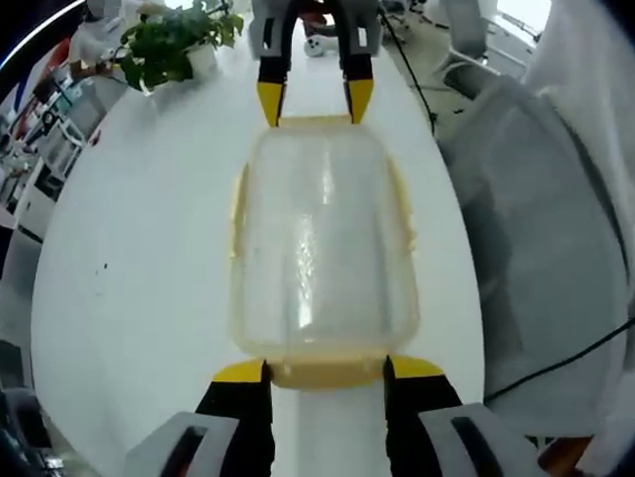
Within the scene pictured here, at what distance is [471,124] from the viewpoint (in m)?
0.264

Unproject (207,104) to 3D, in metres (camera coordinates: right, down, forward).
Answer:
(-0.260, -0.317, 0.449)

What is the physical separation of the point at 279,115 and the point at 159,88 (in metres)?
0.811

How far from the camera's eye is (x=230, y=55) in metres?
0.591

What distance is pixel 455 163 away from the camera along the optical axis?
1.030 feet

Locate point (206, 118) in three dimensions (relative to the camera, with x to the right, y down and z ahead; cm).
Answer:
(-23.8, -25.8, 42.1)

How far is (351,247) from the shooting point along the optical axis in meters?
0.201

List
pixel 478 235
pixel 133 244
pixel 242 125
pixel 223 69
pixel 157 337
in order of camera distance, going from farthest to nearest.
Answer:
pixel 223 69
pixel 242 125
pixel 133 244
pixel 478 235
pixel 157 337

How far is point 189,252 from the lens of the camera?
11.53 inches

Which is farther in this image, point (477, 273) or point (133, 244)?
point (133, 244)

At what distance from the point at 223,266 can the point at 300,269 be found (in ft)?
0.434

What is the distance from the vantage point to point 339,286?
19.3 cm

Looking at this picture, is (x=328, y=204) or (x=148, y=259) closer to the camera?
(x=328, y=204)

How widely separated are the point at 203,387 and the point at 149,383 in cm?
10.0

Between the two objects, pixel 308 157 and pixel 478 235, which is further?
pixel 478 235

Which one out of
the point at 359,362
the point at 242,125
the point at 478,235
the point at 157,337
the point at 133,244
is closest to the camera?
the point at 359,362

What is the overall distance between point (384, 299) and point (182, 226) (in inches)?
11.58

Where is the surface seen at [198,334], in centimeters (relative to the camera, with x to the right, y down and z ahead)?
(-14.6, 11.6, 24.6)

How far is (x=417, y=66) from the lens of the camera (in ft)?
5.685

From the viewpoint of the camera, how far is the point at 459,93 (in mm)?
872

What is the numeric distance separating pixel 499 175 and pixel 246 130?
16.08 inches

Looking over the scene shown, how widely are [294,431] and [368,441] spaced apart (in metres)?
0.081

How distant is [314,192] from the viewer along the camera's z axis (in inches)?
8.38
